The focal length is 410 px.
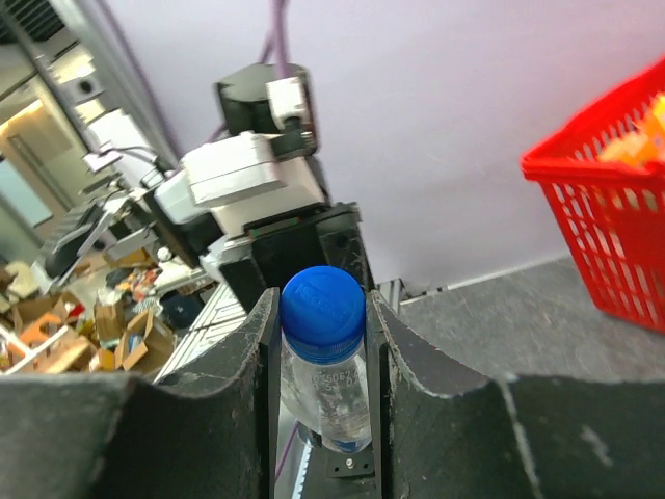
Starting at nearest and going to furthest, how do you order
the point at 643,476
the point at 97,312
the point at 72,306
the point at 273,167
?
the point at 643,476, the point at 273,167, the point at 97,312, the point at 72,306

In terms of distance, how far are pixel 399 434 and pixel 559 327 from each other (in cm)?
54.9

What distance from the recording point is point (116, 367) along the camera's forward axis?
8.115ft

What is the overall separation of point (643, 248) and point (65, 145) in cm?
549.5

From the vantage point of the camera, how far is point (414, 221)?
757 millimetres

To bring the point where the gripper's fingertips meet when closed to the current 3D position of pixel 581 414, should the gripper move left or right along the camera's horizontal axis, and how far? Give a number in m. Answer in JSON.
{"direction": "right", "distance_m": 0.022}

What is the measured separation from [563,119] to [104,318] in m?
3.08

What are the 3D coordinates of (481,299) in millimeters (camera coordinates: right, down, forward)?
(246, 80, 663)

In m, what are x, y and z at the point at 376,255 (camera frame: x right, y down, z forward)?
(0.091, 0.008, 0.812)

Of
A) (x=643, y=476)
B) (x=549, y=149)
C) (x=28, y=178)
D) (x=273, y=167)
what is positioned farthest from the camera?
(x=28, y=178)

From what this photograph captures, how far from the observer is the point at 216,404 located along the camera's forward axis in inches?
2.40

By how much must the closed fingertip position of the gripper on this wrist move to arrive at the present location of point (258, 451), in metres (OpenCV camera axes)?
(-0.015, 0.030, -0.054)

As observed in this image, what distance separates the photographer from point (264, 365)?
0.337 ft

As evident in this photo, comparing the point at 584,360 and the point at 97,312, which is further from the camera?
the point at 97,312

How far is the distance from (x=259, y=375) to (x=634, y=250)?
1.504 ft

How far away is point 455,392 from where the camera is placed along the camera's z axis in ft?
0.21

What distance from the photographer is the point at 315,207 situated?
0.756ft

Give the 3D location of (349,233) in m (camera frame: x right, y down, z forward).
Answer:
(0.010, -0.009, 0.217)

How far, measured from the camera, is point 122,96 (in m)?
0.71

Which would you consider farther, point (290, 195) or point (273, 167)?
point (290, 195)

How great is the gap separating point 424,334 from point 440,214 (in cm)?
22.2

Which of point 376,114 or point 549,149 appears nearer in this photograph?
point 549,149

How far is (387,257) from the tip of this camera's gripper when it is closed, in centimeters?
67.3

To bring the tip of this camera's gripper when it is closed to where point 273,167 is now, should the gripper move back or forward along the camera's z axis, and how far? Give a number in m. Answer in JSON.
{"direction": "forward", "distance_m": 0.036}

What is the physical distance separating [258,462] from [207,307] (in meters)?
1.12

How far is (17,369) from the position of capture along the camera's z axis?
2.19 m

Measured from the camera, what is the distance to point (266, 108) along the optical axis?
242 millimetres
